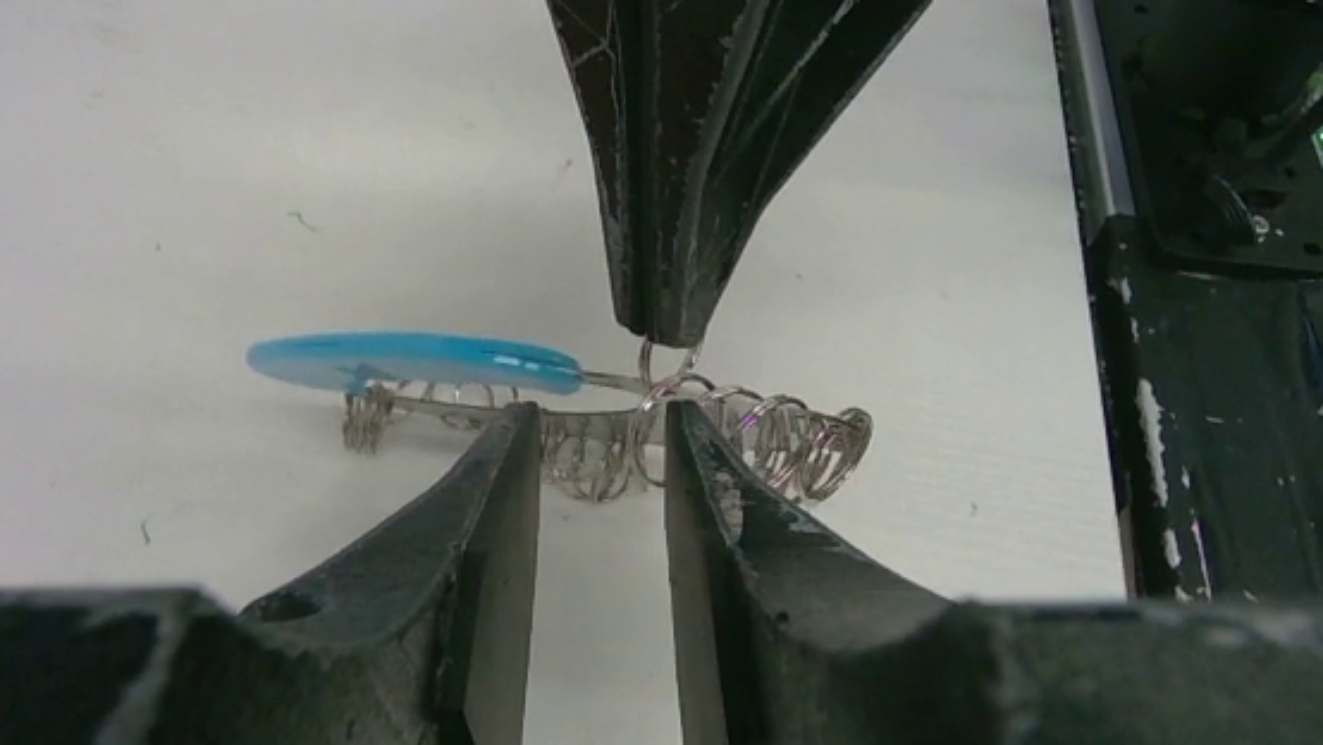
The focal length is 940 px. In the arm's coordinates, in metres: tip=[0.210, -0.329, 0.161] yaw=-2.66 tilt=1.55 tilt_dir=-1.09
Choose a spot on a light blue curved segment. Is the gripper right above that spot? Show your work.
Light blue curved segment: pixel (521, 361)
Going straight down, the gripper lands at: (646, 688)
Error right in the picture ≈ -0.015 m
Error up in the picture ≈ 0.020 m
Picture right, in the arm's axes = (cos(yaw), sin(yaw)) = (cos(-2.66), sin(-2.66)) = (-0.886, -0.463)
Picture up, in the arm's axes = (-sin(yaw), cos(yaw)) = (0.463, -0.886)
Move = error right × picture right + error up × picture up = -0.015 × (-0.886, -0.463) + 0.020 × (0.463, -0.886) = (0.023, -0.011) m
New position = tip + move = (0.210, -0.329) + (0.023, -0.011) = (0.233, -0.340) m
Length of the move = √(0.023² + (-0.011)²) = 0.025 m
Lined up (within 0.02 m)? 0.025 ≥ 0.02, so no
